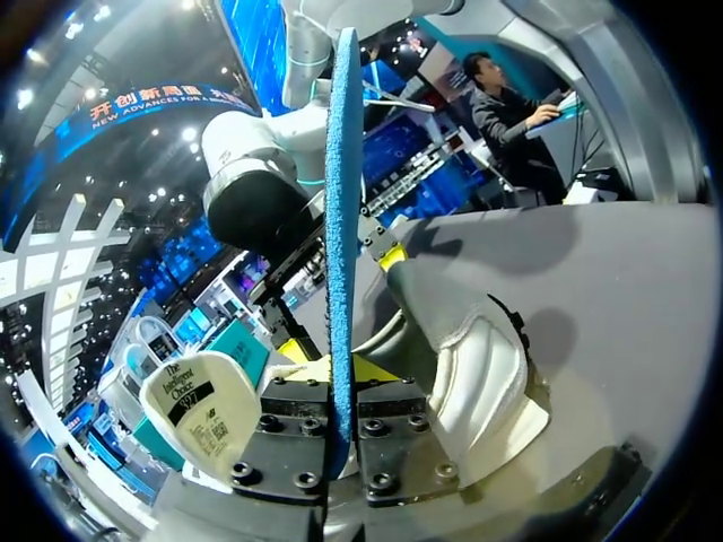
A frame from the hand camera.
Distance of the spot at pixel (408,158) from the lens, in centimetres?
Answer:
239 cm
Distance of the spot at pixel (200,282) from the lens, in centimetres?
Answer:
530 cm
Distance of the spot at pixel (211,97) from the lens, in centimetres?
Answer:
322 cm
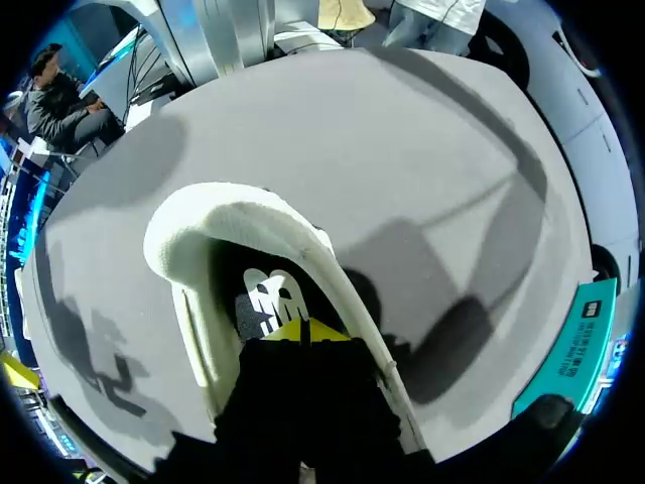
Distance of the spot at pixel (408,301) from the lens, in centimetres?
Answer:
16 cm
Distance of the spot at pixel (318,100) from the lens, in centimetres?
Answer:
20 cm
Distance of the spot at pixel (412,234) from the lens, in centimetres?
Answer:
18 cm
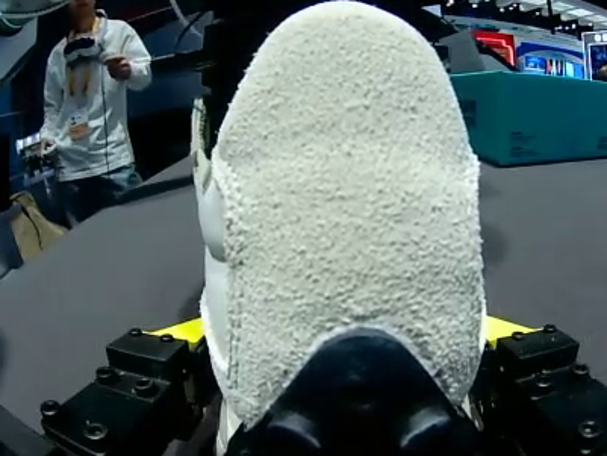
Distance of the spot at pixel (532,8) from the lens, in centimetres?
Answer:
437 cm
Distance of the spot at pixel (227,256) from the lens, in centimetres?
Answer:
7 cm
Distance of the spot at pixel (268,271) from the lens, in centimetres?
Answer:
6 cm
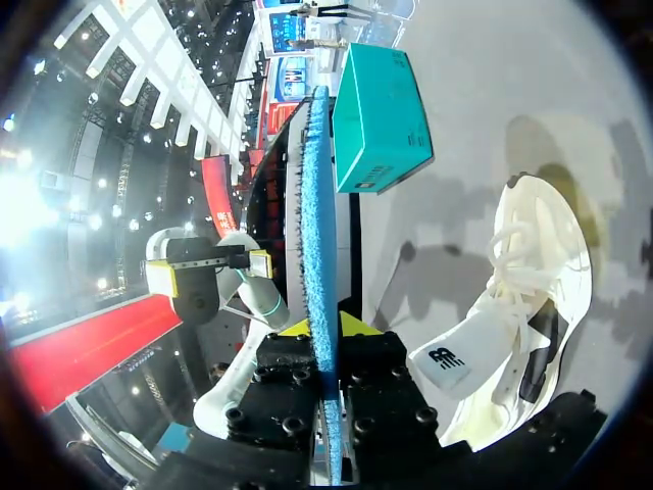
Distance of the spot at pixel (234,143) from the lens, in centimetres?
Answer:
641 cm
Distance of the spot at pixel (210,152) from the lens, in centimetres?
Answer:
615 cm
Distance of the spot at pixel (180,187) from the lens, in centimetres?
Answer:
533 cm
